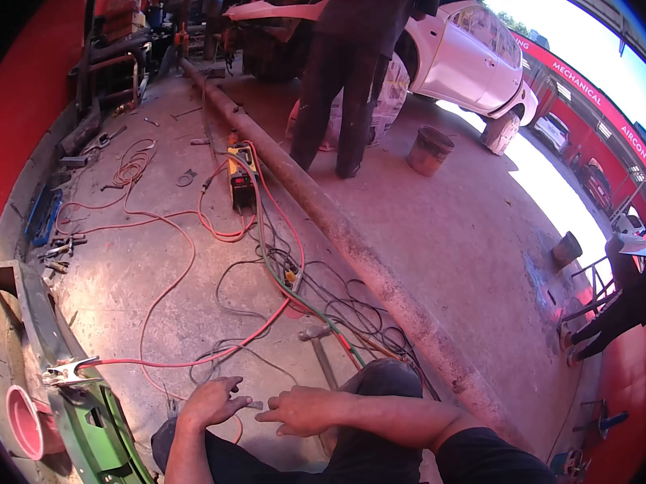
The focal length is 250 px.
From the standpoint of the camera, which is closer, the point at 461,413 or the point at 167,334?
the point at 461,413

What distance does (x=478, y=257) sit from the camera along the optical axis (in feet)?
4.453

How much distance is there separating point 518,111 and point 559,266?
2.291 metres

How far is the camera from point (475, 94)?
1.931 meters

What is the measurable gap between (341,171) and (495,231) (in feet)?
4.212

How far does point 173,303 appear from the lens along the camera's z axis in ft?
2.546

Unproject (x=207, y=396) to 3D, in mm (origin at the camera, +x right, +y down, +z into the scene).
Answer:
(-198, 259, 325)

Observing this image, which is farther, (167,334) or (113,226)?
(113,226)

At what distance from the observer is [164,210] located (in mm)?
1022

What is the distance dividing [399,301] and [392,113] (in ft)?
4.812

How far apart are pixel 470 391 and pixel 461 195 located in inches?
62.94

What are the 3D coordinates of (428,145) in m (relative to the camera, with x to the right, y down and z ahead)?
(0.758, -0.707, 1.571)

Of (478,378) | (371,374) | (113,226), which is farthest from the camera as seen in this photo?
(113,226)

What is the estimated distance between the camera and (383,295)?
77.8 cm

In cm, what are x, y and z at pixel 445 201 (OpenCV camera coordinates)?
(89.0, -30.7, 163.2)

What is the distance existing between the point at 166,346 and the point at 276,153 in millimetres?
926

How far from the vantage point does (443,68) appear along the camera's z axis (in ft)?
4.790

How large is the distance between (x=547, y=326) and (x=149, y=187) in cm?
268.3

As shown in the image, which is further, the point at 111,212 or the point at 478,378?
the point at 111,212

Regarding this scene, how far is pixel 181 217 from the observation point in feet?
3.342

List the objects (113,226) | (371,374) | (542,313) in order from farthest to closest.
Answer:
(542,313), (113,226), (371,374)

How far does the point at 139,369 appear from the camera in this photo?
584mm

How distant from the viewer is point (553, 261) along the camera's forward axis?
64.33 inches
